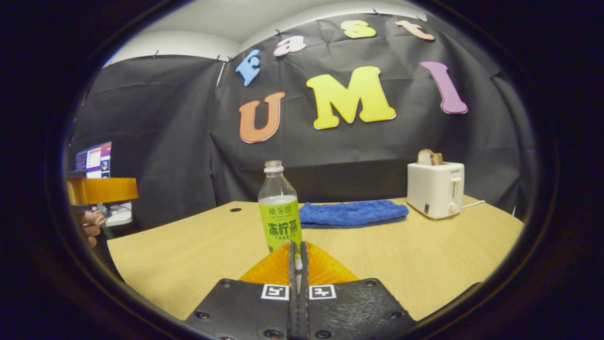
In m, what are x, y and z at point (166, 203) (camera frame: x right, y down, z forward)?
(-0.905, 0.246, 0.747)

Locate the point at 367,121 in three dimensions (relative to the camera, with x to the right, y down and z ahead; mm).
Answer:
(272, -226, 590)

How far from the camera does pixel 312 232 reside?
0.417 metres

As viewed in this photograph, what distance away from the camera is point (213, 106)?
1.088 m

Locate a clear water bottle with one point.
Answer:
(280,213)

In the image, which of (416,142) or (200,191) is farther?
(200,191)

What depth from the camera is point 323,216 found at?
479 mm

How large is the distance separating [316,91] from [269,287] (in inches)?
32.63

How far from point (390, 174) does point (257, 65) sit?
1.203 meters

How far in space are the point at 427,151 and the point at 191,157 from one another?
129.6 centimetres

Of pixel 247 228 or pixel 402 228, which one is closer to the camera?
pixel 402 228

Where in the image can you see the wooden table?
[426, 257]

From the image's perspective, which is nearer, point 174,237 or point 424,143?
point 174,237

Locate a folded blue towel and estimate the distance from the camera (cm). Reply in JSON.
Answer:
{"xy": [352, 213], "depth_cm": 47.2}

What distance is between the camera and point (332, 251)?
0.297 metres

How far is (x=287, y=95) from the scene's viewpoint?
30.77 inches

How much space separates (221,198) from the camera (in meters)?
0.979

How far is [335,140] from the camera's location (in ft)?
2.153

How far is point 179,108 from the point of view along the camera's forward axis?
2.872ft

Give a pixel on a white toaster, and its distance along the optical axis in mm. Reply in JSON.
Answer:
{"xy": [435, 188], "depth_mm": 307}

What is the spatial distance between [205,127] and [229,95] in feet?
1.124
